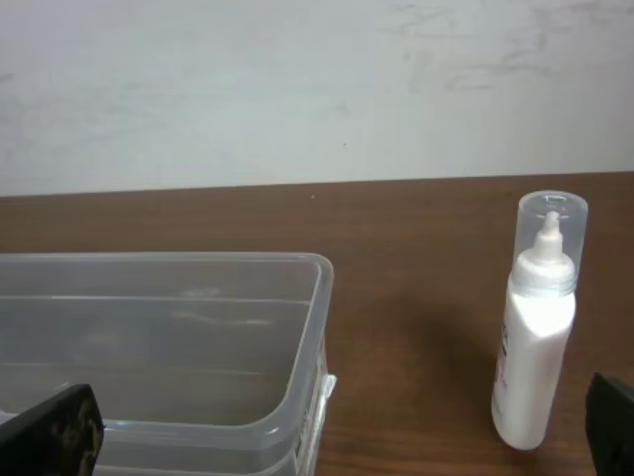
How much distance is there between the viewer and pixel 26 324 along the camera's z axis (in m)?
0.339

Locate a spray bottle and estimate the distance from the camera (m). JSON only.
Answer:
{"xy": [536, 327], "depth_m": 0.219}

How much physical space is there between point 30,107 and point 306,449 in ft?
2.078

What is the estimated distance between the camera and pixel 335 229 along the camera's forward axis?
521 millimetres

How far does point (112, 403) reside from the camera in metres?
0.326

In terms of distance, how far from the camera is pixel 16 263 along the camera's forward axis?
1.041 ft

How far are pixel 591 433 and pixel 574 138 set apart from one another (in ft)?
1.879

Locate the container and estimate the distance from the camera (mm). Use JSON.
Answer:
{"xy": [98, 340], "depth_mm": 338}

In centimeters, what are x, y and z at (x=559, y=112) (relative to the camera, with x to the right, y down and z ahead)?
(29.2, -15.1, 55.4)

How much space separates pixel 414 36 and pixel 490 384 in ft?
1.312

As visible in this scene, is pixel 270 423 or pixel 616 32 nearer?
pixel 270 423

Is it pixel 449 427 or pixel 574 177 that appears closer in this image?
pixel 449 427

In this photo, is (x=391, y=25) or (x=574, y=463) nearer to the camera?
(x=574, y=463)

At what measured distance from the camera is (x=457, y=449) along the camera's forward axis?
26.8cm

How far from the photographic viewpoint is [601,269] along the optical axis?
40.7cm

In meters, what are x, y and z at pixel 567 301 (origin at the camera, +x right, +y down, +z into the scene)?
(0.119, 0.030, 0.219)

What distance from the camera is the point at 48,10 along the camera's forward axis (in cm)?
57.4

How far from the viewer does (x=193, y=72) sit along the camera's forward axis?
1.930 feet

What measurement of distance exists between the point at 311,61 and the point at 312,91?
36mm
